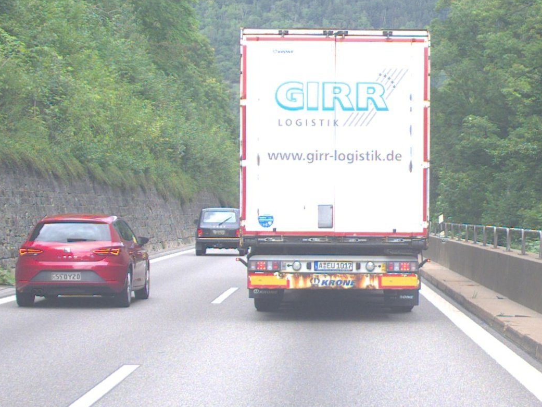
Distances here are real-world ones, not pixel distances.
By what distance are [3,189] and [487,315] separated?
44.0 feet

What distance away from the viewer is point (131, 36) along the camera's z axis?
77.4m

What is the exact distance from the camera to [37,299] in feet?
88.0

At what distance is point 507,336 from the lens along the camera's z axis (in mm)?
21238

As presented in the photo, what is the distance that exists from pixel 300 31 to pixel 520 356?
647 cm

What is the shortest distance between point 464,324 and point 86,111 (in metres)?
27.7

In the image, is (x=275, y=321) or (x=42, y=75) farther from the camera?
(x=42, y=75)

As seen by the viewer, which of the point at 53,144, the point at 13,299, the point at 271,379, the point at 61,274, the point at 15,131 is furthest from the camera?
the point at 53,144

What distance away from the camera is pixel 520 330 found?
72.1 feet

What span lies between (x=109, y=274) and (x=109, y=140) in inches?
1014

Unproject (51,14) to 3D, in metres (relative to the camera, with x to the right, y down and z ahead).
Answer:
(-6.87, -5.87, 56.39)

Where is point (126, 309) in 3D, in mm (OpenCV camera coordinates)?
(-2103, 1533, 26025)

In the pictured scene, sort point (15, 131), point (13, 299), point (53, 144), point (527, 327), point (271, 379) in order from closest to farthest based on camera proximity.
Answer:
point (271, 379), point (527, 327), point (13, 299), point (15, 131), point (53, 144)

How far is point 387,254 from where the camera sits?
1057 inches

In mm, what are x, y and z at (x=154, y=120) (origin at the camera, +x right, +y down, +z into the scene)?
(-4255, -3029, 65708)

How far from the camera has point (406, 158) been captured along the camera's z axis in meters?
23.2

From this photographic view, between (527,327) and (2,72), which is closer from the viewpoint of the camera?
(527,327)

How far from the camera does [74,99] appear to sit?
49.2m

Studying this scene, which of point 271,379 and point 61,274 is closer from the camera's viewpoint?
point 271,379

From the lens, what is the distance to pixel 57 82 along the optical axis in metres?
46.1

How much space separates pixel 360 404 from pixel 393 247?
32.3 feet

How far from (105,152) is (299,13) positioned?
27573mm

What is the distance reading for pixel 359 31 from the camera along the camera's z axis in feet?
75.8
